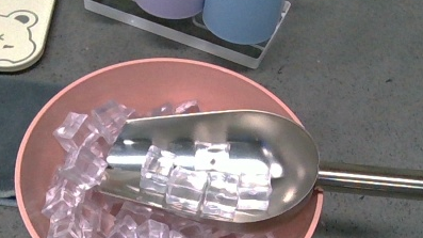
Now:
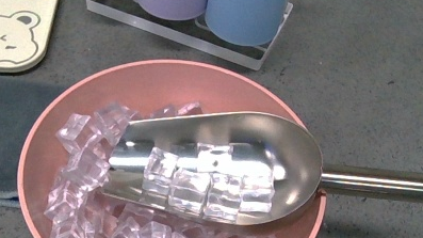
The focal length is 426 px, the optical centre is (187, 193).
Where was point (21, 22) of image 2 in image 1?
[19, 22]
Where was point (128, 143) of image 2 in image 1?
[126, 142]
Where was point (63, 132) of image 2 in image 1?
[60, 131]
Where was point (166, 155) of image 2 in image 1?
[163, 153]
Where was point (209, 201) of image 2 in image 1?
[206, 199]
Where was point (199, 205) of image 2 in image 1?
[197, 203]
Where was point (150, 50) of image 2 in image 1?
[148, 49]
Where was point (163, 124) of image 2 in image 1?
[160, 122]
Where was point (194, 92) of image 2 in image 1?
[191, 90]
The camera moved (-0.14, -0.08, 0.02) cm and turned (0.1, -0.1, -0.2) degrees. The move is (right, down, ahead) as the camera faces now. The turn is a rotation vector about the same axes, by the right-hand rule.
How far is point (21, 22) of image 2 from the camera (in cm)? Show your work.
Same point in image 1: (19, 22)
Lens distortion: small
With the camera's turn undone = (19, 22) rotated by (-0.1, 0.1, 0.2) degrees = (21, 22)
Disparity in x = 21 - 21 = 0 px, too small to triangulate
Depth by eye: about 48.1 cm
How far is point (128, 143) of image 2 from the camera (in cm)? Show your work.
Same point in image 1: (126, 142)
Lens distortion: small
With the camera's turn undone = (126, 142) rotated by (-0.1, 0.1, 0.2) degrees = (127, 143)
Disparity in x = 127 - 128 = -1 px, too small to triangulate
Depth by eye: about 30.1 cm
